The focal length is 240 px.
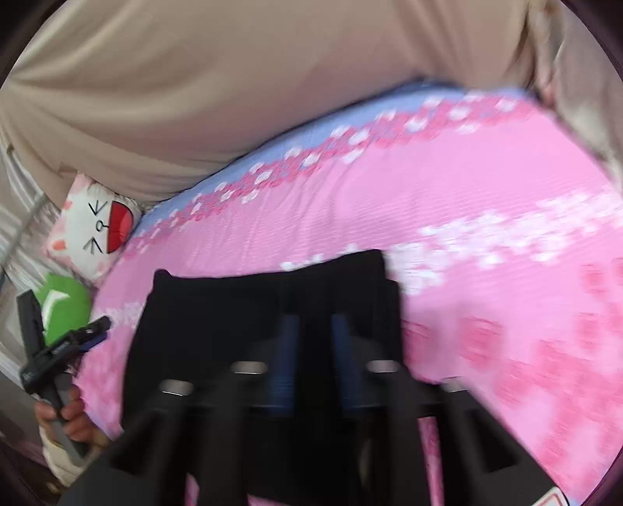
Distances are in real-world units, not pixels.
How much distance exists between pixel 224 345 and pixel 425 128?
42.5 cm

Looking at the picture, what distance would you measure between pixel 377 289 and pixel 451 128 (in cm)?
31.3

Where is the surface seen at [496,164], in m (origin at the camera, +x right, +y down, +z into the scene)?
(0.246, -0.124, 0.234)

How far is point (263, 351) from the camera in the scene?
0.086m

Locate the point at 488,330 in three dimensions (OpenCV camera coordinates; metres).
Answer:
(0.133, 0.056, 0.140)

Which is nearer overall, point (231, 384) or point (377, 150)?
point (231, 384)

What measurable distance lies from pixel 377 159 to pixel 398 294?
8.45 inches

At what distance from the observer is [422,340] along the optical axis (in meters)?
0.158

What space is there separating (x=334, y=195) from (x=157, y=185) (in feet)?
1.994

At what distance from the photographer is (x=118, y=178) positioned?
538mm

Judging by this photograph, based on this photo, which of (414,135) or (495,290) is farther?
(414,135)

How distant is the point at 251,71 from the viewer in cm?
35.7

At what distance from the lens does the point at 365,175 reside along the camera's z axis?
30.3 cm

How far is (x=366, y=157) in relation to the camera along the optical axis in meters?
0.326

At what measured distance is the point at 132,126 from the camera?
15.39 inches

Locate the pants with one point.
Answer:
(218,311)

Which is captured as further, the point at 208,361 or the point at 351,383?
the point at 208,361

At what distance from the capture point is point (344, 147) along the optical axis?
1.200ft
